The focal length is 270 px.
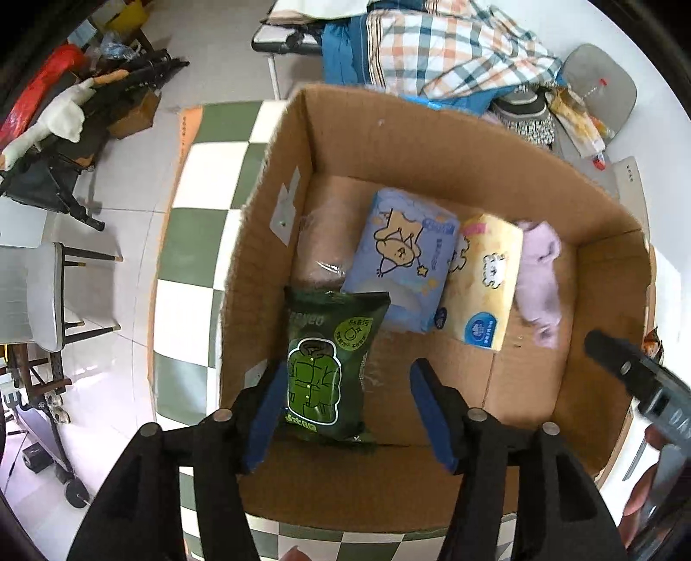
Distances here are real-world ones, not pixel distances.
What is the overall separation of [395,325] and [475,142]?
0.135 metres

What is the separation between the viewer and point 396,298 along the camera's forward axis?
0.178 metres

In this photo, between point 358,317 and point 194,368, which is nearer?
point 358,317

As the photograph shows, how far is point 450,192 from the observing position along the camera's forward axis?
0.205 meters

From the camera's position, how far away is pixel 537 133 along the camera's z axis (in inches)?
22.36

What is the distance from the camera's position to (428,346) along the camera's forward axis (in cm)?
21.6

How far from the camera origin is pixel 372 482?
155 mm

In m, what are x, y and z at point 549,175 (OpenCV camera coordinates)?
(0.146, -0.085, 0.135)

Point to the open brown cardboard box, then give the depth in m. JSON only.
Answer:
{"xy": [432, 142], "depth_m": 0.146}

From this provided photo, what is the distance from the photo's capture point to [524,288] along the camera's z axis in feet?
0.622

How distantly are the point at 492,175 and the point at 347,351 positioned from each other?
0.539 ft

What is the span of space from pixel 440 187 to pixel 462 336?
0.124 meters

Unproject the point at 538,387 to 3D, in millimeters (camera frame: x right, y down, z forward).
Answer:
(211, 104, 221)

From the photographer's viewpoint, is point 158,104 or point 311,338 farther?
point 158,104

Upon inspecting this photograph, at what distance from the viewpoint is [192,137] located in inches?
8.73

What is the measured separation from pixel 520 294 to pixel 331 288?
6.41 inches

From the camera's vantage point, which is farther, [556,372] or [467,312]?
[556,372]

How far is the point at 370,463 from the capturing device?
181 mm
